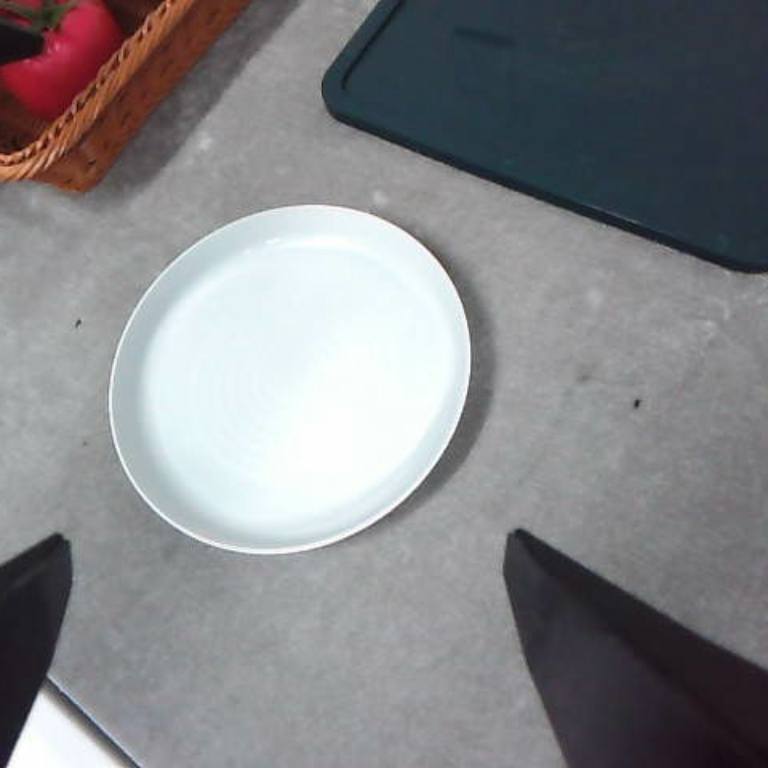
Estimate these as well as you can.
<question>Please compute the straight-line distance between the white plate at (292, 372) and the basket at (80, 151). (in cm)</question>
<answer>In the real scene, the white plate at (292, 372) and the basket at (80, 151) are separated by 19 cm, point to point.</answer>
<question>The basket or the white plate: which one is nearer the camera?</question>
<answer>Of the two, the basket and the white plate, the one nearest the camera is the white plate.</answer>
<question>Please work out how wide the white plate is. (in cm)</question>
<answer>Side to side, the width of the white plate is about 19 cm.</answer>
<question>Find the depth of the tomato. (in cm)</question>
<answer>The tomato is at a depth of 44 cm.</answer>
